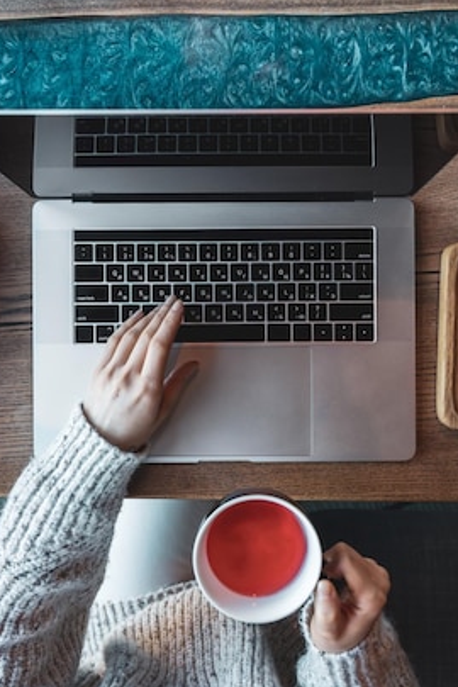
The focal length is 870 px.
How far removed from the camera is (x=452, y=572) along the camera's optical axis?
0.99 meters

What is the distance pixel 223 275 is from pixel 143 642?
0.39m

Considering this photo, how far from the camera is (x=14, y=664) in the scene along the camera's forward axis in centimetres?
78

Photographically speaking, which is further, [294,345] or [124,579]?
[124,579]

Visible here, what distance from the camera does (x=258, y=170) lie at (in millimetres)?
827

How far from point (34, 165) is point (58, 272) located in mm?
104

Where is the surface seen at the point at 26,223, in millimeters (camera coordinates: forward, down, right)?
(861, -119, -200)

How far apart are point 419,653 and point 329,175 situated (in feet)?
1.79

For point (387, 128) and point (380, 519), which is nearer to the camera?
point (387, 128)

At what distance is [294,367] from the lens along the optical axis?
2.81 feet

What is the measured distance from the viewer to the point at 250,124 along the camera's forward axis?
783 millimetres

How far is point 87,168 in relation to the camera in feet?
2.73

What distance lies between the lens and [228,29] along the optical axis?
89 cm

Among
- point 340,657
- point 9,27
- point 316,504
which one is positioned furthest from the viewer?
point 316,504

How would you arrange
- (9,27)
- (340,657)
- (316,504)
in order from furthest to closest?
(316,504) > (9,27) > (340,657)

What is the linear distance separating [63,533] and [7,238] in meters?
0.30

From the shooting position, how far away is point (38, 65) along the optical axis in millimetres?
919

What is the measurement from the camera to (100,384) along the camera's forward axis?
0.81 meters

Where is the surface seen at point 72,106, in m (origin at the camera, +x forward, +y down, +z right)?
(0.93, -0.25, -0.17)

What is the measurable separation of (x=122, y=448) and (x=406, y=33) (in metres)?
0.51

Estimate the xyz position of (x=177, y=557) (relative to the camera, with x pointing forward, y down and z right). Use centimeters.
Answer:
(101, 25, -6)

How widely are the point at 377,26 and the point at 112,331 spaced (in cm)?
41
